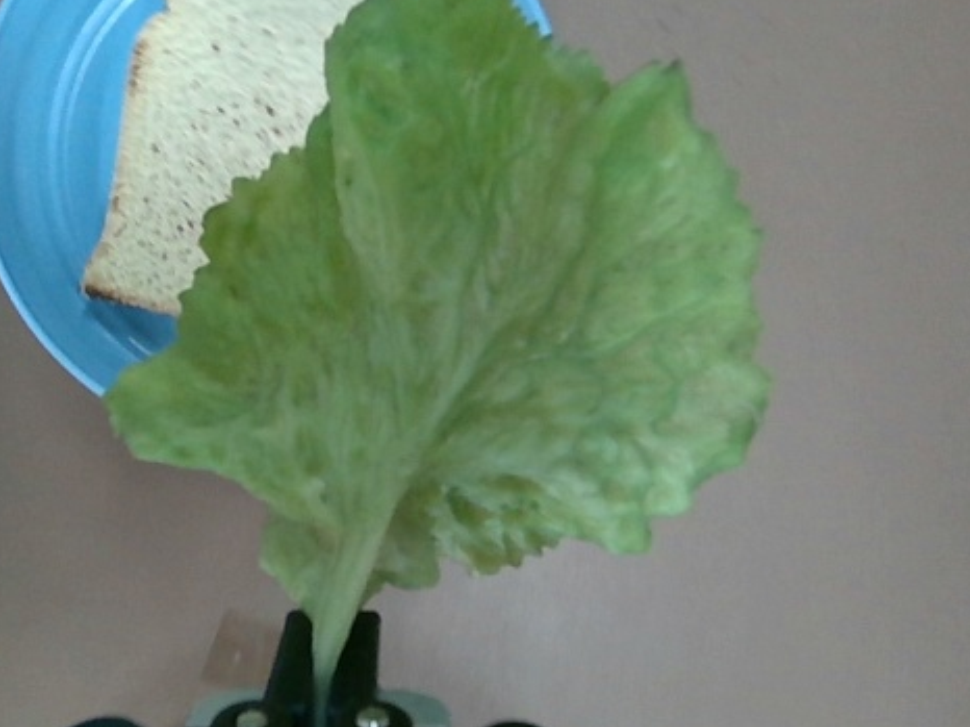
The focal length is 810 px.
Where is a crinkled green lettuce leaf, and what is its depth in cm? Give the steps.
Position in the image: (471, 323)
Edge pixels: (250, 488), (689, 114)
Span in pixels = sqrt((689 - 250)^2 + (488 - 114)^2) = 577 px
True span ≈ 10.1 cm
Depth = focal length * true span / span in pixels = 810 * 10.1 / 577 = 14.2 cm
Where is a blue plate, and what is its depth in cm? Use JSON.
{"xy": [48, 84], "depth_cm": 27.1}
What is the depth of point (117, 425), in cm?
14.5
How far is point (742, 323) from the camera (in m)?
0.148
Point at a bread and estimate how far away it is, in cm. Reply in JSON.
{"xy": [225, 86], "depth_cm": 26.2}
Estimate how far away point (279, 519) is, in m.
0.148
